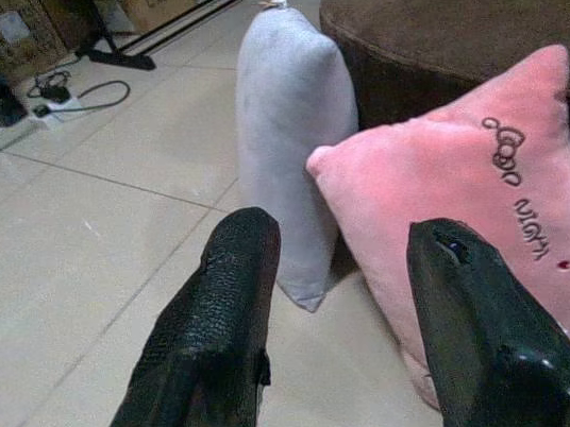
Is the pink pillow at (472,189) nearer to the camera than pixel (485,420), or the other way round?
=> pixel (485,420)
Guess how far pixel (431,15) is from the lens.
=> 44.0 centimeters.
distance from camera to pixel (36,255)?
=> Approximately 90.3 centimeters.
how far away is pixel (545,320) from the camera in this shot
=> Pixel (545,320) sits about 6.3 centimeters away.
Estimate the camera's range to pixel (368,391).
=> Close to 56.8 centimeters.
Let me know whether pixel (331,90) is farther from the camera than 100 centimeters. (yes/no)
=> No
